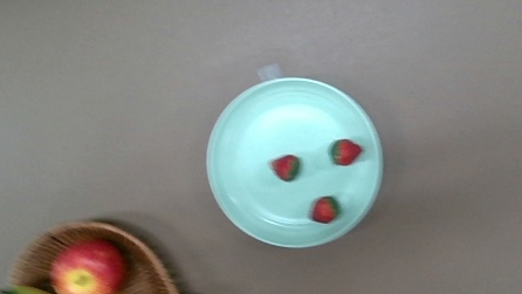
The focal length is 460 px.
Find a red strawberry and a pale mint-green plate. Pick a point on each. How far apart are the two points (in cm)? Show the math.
Red strawberry: at (286, 168), depth ≈ 51.6 cm
Pale mint-green plate: at (283, 116), depth ≈ 53.1 cm
Offset in the image plane ≈ 6.0 cm
Depth offset = 53.1 − 51.6 = 1.5 cm
Total distance = √(offset in the image plane² + depth offset²) = √(6.0² + 1.5²) = 6.2 cm
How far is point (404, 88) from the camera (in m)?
0.526
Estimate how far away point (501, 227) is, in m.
0.543
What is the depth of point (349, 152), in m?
0.507
